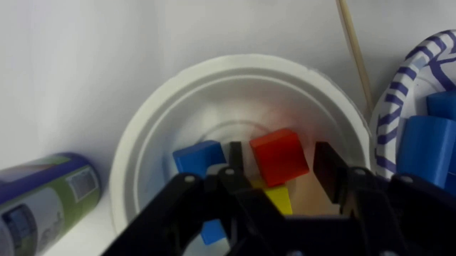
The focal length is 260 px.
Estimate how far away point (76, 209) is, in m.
0.156
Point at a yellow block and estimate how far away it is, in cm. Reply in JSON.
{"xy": [276, 193], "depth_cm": 18.0}
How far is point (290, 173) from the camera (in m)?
0.181
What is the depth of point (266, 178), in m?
0.181
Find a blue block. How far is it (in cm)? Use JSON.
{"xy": [426, 147], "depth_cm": 19.3}
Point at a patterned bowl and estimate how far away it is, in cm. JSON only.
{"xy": [425, 76], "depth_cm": 21.1}
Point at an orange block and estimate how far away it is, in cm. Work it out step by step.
Position in the image: (276, 148)
Edges: (271, 133), (288, 180)
Span in pixels = √((288 - 271)² + (180 - 133)²) = 50 px
Actual span ≈ 3.5 cm
Depth = focal length · actual span / span in pixels = 260 · 3.5 / 50 = 18.2 cm
